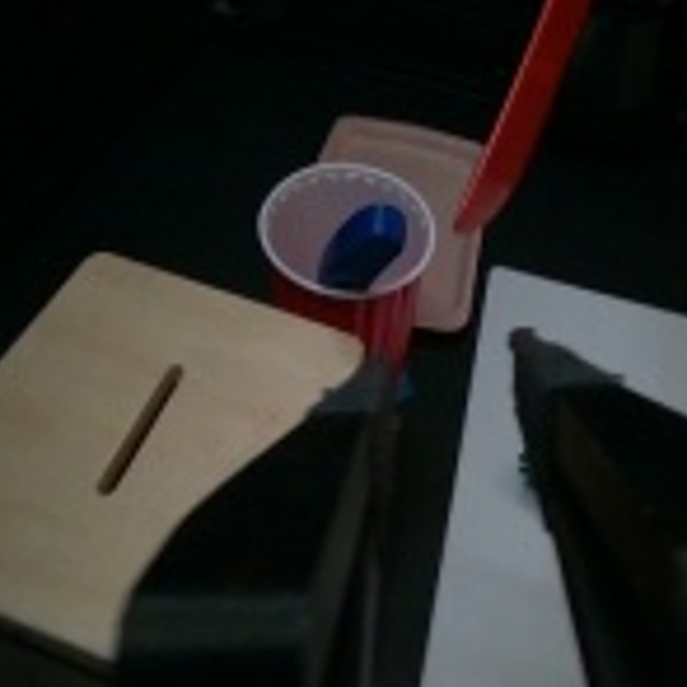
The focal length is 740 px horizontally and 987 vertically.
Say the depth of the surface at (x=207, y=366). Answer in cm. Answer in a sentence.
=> The surface at (x=207, y=366) lies at roughly 35.6 centimeters from the camera.
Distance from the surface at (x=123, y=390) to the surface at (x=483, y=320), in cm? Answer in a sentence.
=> Between the surface at (x=483, y=320) and the surface at (x=123, y=390), the distance is 31.4 centimeters.
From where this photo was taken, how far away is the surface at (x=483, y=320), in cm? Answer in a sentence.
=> Measured from the camera, the surface at (x=483, y=320) is 57.9 centimeters away.
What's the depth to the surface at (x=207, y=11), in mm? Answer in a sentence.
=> The z-distance from the camera to the surface at (x=207, y=11) is 883 millimeters.
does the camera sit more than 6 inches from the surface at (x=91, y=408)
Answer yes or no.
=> Yes.
